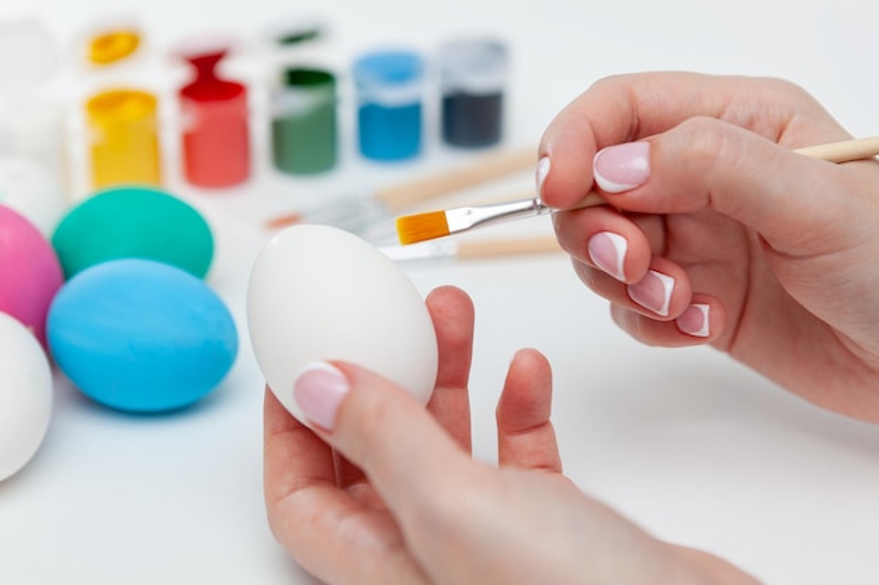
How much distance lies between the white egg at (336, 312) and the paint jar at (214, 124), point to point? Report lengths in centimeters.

about 21.1 cm

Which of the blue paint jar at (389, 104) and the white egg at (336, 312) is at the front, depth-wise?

the white egg

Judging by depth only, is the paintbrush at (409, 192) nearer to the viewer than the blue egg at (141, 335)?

no

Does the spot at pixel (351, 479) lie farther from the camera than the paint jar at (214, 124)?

no

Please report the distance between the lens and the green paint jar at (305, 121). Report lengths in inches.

about 29.1 in

